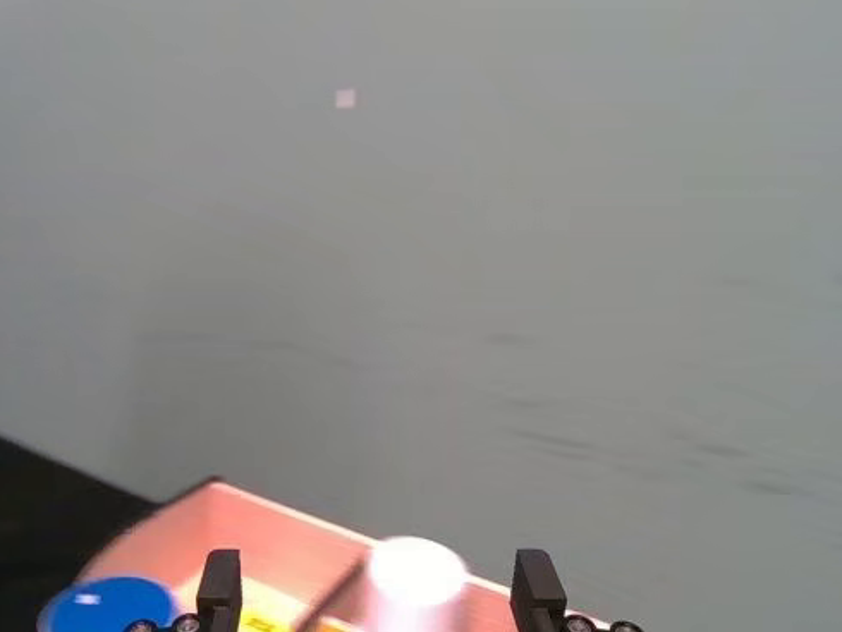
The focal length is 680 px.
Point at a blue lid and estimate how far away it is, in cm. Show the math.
Position in the image: (88, 615)
Edges: (40, 631), (174, 604)
Size in pixels = sqrt((174 - 40)**2 + (631 - 604)**2) = 137 px
Real size ~ 5.2 cm
Depth = focal length * real size / size in pixels = 680 * 5.2 / 137 = 25.8 cm
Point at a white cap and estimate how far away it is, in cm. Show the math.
Position in the image: (416, 579)
Edges: (367, 591), (461, 597)
Size in pixels = sqrt((461 - 367)**2 + (597 - 591)**2) = 94 px
Real size ~ 3.3 cm
Depth = focal length * real size / size in pixels = 680 * 3.3 / 94 = 23.9 cm
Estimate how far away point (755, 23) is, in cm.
33.0
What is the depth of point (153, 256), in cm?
56.9
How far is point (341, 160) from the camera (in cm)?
46.1
